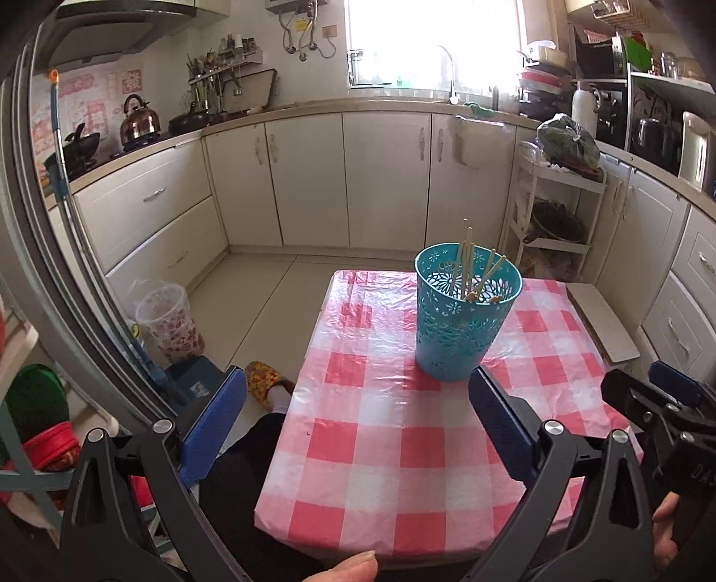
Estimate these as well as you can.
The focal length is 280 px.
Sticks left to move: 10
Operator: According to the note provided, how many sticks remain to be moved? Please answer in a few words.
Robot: 10 sticks
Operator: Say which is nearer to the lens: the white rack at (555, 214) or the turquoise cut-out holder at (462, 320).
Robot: The turquoise cut-out holder.
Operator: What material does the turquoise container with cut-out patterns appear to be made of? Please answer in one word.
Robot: Plastic
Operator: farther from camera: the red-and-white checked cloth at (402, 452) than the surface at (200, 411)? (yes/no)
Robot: Yes.
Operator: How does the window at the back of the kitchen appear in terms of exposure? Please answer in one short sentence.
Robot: The window appears overexposed, with bright daylight washing out the view outside.
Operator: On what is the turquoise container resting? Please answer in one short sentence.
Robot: The turquoise container is resting on a table covered with a red-and-white checked cloth.
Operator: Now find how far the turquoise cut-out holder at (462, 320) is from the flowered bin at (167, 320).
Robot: 895 mm.
